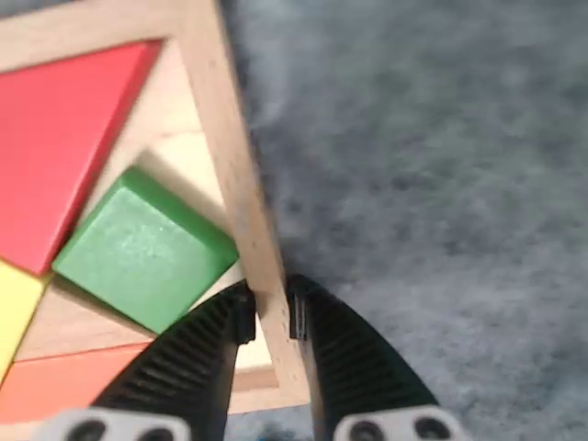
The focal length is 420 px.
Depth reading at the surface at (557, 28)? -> 85mm.
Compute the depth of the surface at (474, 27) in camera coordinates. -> 86mm.
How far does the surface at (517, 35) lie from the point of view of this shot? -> 86mm.
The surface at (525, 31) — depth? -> 86mm.
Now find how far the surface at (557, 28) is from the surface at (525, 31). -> 6mm.
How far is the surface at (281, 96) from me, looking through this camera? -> 94mm.
